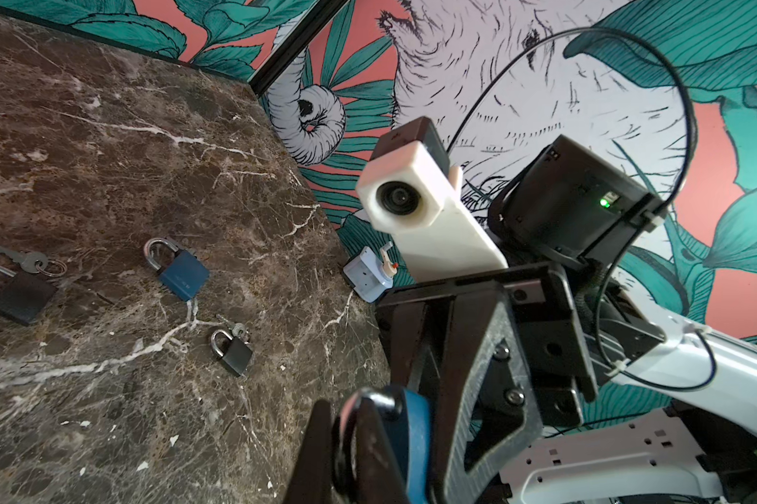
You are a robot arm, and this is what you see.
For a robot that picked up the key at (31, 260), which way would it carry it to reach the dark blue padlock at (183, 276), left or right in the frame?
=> right
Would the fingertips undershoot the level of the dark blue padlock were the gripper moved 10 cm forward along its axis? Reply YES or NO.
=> YES
